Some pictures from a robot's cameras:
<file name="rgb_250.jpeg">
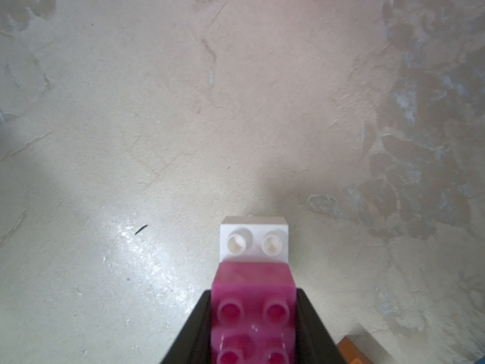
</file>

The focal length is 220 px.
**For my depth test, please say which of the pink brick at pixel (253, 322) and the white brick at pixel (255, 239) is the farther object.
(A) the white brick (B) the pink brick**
A

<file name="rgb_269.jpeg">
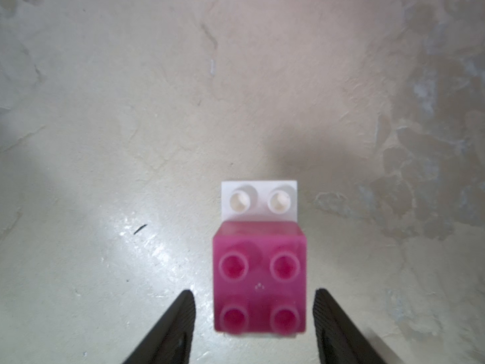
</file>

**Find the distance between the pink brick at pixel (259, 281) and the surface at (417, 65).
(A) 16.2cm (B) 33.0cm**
A

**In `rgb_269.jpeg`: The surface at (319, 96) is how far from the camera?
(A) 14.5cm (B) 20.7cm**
A

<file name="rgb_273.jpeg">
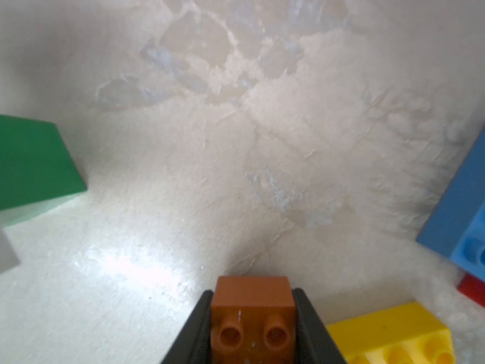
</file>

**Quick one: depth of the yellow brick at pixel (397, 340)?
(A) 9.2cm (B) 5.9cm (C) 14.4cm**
A

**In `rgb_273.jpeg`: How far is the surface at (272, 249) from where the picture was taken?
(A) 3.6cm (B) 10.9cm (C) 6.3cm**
B

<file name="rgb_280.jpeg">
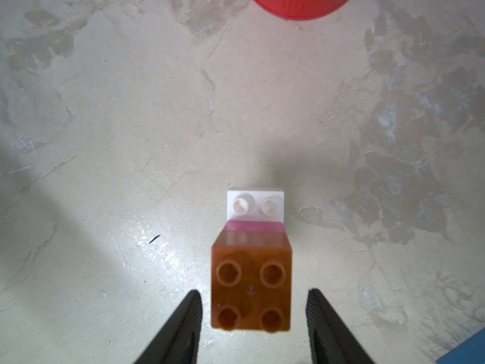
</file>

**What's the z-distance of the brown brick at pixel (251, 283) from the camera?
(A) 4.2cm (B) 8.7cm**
B

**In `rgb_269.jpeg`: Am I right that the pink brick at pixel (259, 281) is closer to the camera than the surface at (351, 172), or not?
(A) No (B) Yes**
B

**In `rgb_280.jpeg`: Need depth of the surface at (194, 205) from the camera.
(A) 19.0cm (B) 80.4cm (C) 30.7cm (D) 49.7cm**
A

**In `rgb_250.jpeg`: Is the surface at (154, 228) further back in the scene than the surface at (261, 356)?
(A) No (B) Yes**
B

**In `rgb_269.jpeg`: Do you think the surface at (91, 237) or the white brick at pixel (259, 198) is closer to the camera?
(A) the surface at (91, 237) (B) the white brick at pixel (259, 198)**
B

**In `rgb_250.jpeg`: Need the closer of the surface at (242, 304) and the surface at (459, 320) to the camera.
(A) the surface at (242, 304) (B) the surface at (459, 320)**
A

